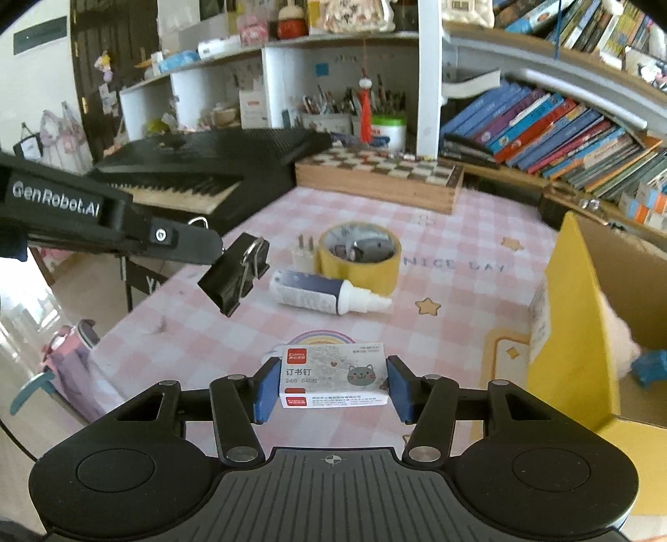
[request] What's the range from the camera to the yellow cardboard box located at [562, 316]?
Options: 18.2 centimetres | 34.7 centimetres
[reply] 18.2 centimetres
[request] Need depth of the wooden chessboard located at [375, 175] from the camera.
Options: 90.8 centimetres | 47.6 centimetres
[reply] 47.6 centimetres
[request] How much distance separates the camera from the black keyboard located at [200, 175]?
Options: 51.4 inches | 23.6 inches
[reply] 23.6 inches
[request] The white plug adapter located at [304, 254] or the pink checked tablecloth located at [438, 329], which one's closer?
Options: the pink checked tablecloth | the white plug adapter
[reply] the pink checked tablecloth
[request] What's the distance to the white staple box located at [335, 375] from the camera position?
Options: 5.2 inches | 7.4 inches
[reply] 5.2 inches
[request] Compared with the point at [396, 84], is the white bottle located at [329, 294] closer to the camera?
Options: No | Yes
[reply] Yes
